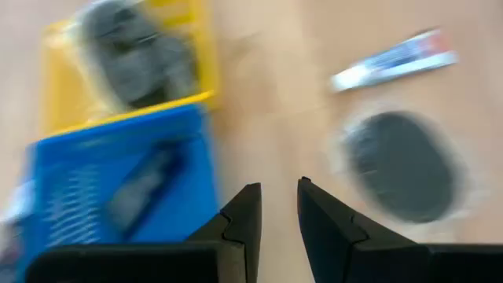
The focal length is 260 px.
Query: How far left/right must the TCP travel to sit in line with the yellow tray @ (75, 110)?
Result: Just about 0.178 meters left.
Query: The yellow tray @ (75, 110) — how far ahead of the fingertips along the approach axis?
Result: The yellow tray @ (75, 110): 0.137 meters.
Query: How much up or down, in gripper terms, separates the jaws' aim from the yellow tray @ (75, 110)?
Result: The yellow tray @ (75, 110) is 0.004 meters up.
